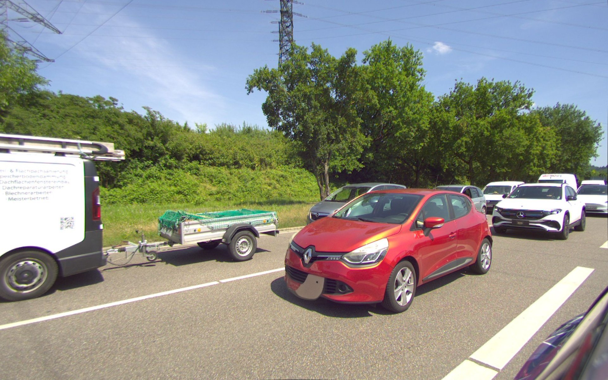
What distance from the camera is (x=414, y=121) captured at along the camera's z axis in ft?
84.9

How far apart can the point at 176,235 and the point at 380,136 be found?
92.0 feet

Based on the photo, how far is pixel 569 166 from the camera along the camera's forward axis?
2292 inches

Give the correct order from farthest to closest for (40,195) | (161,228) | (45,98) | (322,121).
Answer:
(45,98) → (322,121) → (161,228) → (40,195)

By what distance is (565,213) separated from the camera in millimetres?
8825

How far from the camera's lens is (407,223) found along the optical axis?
13.3 feet

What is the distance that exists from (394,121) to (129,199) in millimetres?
20373

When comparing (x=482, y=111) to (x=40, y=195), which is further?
(x=482, y=111)

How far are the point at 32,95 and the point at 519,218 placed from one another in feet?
68.9

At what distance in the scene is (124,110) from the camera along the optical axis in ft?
60.2

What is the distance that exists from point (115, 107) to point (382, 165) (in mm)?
22169

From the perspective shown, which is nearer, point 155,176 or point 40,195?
point 40,195

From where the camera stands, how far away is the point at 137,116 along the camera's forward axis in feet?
60.1

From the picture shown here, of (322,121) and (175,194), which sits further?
(175,194)

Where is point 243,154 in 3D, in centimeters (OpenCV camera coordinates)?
(-456, -252, 2547)

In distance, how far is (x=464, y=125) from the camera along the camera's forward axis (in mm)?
24988

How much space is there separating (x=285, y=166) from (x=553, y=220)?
69.2 ft

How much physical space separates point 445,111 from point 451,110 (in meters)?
2.55

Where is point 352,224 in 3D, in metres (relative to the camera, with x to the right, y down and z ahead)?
(0.71, 0.50, 4.30)

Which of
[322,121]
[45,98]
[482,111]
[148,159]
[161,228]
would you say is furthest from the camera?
[482,111]

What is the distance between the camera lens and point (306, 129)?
14.1m

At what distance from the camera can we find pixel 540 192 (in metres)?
10.9

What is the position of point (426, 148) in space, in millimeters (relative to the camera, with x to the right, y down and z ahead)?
(13199, -3812, 32888)
